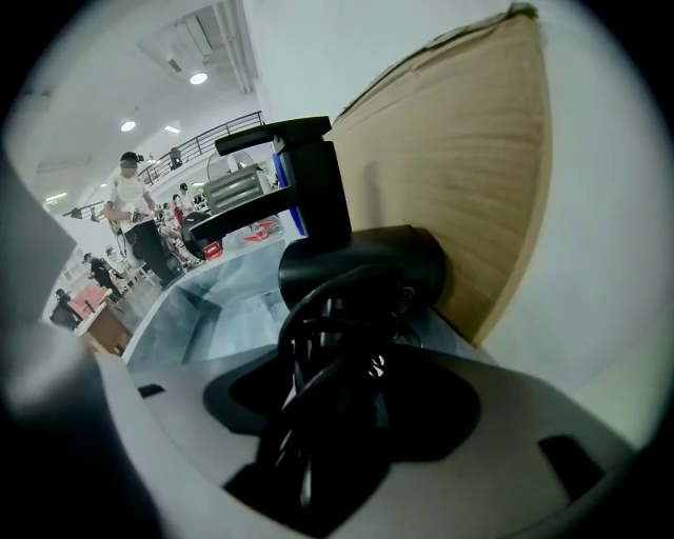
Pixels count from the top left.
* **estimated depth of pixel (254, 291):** 41.2 centimetres
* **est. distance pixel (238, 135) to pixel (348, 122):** 15.2 centimetres
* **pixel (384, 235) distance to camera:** 13.1 centimetres
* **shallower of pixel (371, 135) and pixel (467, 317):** Pixel (467, 317)
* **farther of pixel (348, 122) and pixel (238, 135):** Pixel (348, 122)
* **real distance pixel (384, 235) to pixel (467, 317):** 9.4 centimetres
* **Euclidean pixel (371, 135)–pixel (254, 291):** 43.5 centimetres
